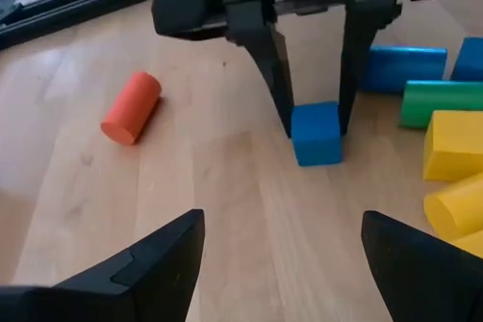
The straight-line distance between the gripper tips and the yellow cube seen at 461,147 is 12 centimetres.
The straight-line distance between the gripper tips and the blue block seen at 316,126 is 10 centimetres.
